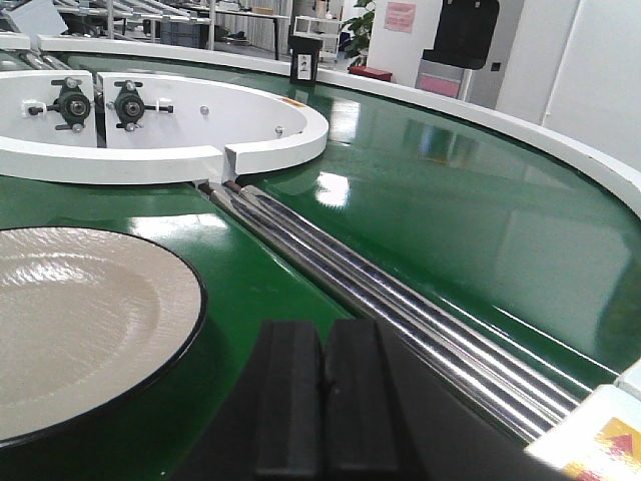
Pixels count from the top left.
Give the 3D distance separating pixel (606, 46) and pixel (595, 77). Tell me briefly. Close to 16.4 cm.
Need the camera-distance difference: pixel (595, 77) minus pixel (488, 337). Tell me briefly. It's 231.9 cm deeper.
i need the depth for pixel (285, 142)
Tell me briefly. The depth is 73.2 cm.
